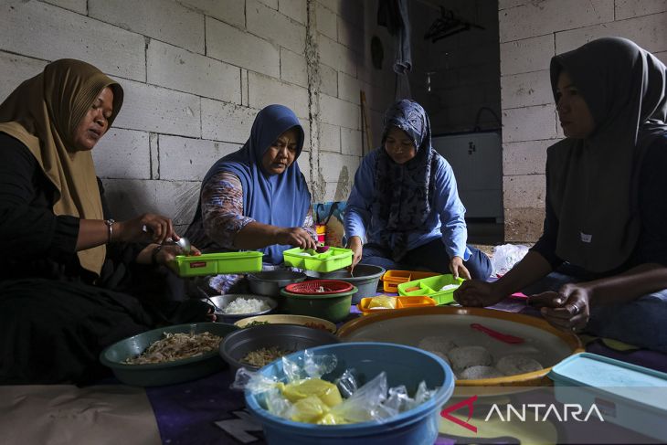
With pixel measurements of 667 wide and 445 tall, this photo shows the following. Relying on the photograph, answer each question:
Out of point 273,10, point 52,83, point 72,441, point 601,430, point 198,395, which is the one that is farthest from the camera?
point 273,10

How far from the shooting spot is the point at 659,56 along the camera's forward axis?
11.2 ft

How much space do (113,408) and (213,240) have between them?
1.10 metres

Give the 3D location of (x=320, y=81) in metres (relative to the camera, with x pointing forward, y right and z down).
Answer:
(4.07, -0.12, -1.30)

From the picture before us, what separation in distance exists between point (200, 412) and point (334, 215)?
2803 mm

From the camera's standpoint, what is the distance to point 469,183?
18.0 feet

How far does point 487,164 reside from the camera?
534cm

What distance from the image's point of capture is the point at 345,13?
4.51 meters

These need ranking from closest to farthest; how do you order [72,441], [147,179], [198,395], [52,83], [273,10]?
[72,441] → [198,395] → [52,83] → [147,179] → [273,10]

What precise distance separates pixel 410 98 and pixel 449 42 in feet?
5.11

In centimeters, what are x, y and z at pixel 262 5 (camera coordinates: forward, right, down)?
(334, -54, -164)

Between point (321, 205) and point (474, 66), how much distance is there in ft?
13.1

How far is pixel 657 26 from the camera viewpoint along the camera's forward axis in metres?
3.42

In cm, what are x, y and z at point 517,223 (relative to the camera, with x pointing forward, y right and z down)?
(409, 171, 1)

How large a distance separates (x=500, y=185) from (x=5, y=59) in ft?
15.7

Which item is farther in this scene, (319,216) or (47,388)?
(319,216)

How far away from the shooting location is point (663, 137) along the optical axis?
137 cm

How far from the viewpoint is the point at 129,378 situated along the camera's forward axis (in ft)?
3.76

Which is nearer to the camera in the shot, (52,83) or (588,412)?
(588,412)

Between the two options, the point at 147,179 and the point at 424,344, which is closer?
the point at 424,344

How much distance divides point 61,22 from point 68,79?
2.24ft

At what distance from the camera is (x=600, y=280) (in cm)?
124

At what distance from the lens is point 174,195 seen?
2699 millimetres
